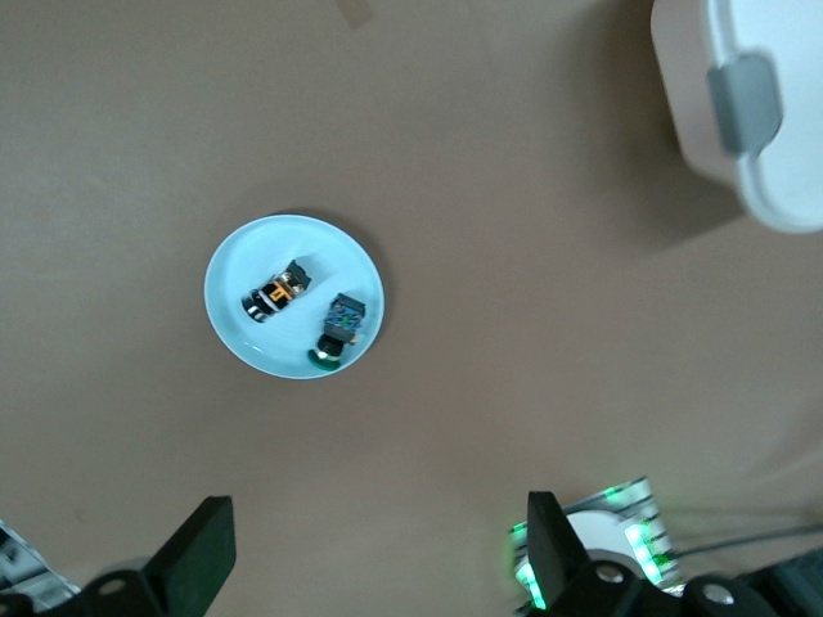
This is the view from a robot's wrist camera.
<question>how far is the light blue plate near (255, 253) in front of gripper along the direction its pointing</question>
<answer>35.9 cm</answer>
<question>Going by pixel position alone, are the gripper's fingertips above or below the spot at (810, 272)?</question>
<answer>below</answer>
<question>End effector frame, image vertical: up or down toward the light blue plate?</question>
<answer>up</answer>
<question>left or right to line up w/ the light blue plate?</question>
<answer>left</answer>
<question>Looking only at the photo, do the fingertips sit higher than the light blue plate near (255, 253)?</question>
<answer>no</answer>
